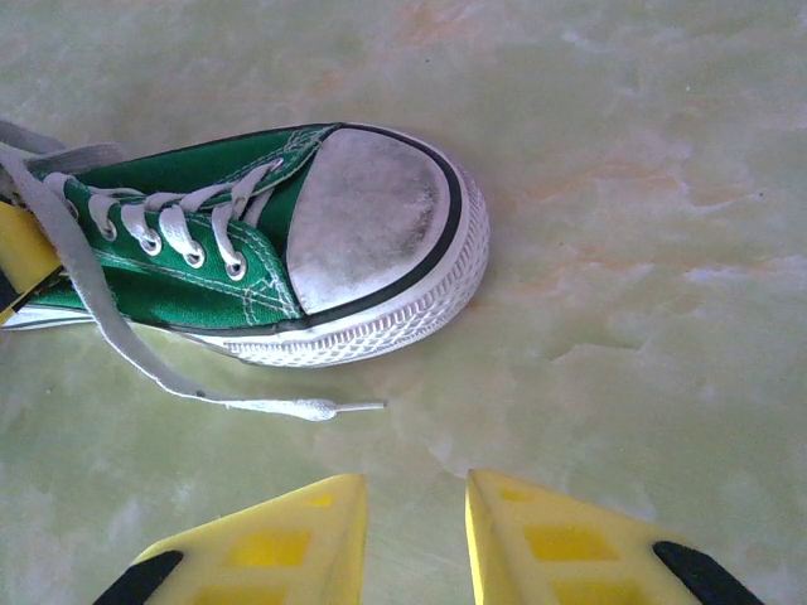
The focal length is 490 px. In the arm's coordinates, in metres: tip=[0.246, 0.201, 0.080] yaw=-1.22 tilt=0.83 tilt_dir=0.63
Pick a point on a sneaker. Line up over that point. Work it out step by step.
Sneaker: pixel (315, 245)
Where the gripper would land: (480, 490)
Error right in the picture ≈ -0.037 m
Error up in the picture ≈ 0.071 m
Picture right, in the arm's axes = (cos(yaw), sin(yaw)) = (cos(-1.22), sin(-1.22)) = (0.344, -0.939)
Picture up, in the arm's axes = (-sin(yaw), cos(yaw)) = (0.939, 0.344)
Move = error right * picture right + error up * picture up = -0.037 * (0.344, -0.939) + 0.071 * (0.939, 0.344) = (0.054, 0.059) m
Goal = tip + move = (0.246, 0.201) + (0.054, 0.059) = (0.300, 0.260) m
Distance to move = sqrt(0.054^2 + 0.059^2) = 0.080 m
Lined up before moving (within 0.02 m)? 0.080 >= 0.02, so no
